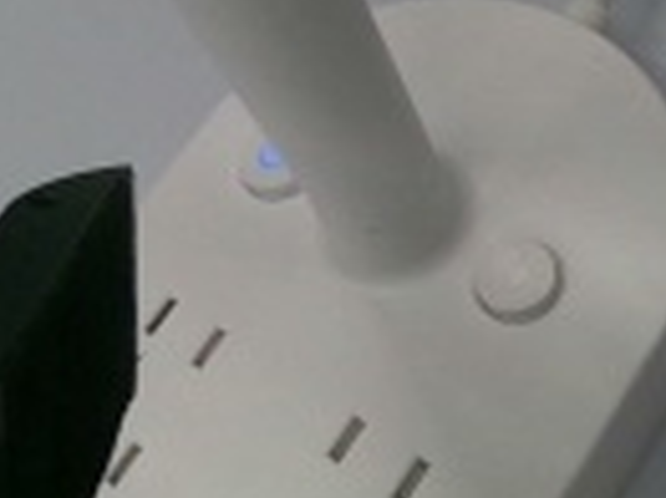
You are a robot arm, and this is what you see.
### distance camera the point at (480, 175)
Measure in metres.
0.192

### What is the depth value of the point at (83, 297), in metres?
0.089

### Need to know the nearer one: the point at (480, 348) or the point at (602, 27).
point at (480, 348)

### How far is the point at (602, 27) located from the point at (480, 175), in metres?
0.050

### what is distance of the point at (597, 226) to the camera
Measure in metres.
0.182

